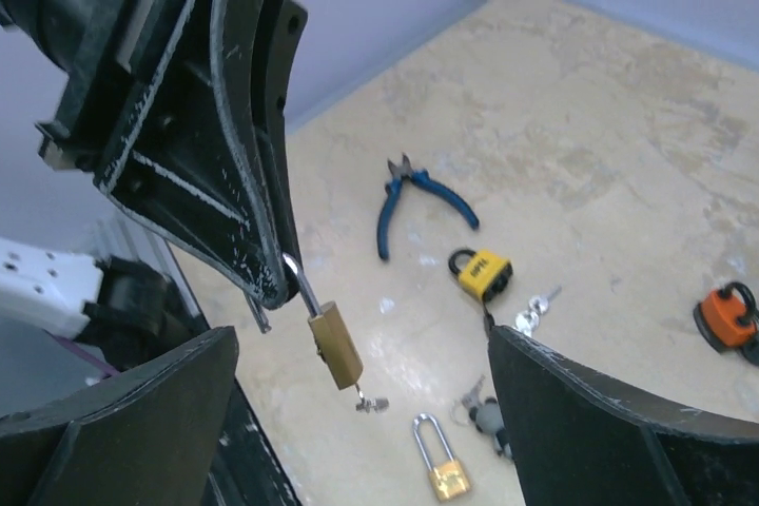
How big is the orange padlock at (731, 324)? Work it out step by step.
Real size: about 4.8 cm
Endpoints: (715, 290), (742, 345)
Size in pixels = sqrt((742 - 715)^2 + (345 - 290)^2) = 61 px
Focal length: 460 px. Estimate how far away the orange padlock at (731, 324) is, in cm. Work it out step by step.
Distance from the camera = focal length * real size / size in pixels = 460 * 4.8 / 61 = 36.2 cm
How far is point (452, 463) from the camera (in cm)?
39.4
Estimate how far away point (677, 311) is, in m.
0.421
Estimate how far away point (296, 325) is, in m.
0.519
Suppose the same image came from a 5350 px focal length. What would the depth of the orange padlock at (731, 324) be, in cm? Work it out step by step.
Distance from the camera = focal length * real size / size in pixels = 5350 * 4.8 / 61 = 421.0 cm
